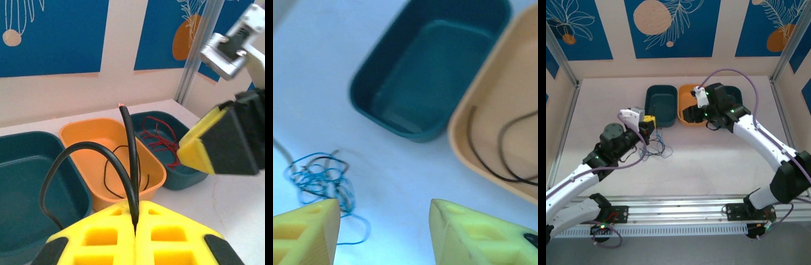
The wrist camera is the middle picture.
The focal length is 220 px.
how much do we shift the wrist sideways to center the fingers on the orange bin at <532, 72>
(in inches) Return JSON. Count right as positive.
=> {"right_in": 8.2}
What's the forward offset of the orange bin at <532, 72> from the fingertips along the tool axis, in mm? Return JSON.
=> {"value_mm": 241}
